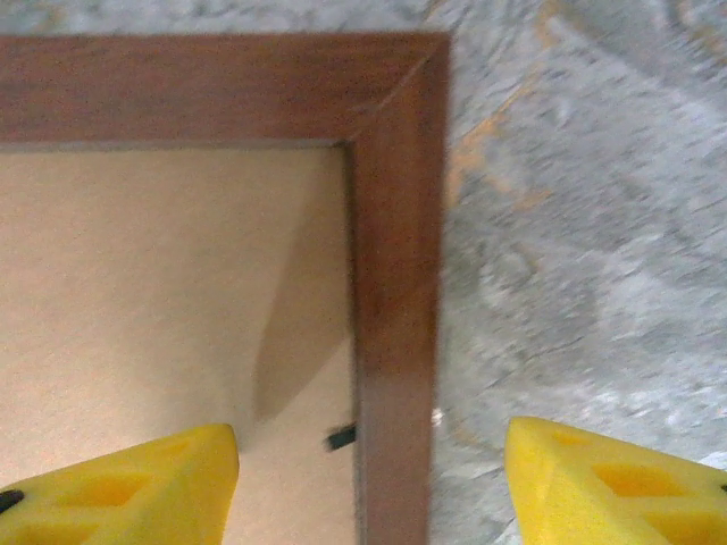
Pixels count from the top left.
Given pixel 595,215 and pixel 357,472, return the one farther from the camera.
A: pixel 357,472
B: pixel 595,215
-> A
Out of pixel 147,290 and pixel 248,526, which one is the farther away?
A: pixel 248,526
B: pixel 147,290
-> A
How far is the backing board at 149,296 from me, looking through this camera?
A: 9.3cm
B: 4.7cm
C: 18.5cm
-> A
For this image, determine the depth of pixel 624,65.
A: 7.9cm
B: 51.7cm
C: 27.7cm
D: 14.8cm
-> A
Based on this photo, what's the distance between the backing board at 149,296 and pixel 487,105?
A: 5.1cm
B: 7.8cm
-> B
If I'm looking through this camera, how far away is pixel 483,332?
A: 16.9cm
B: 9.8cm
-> B
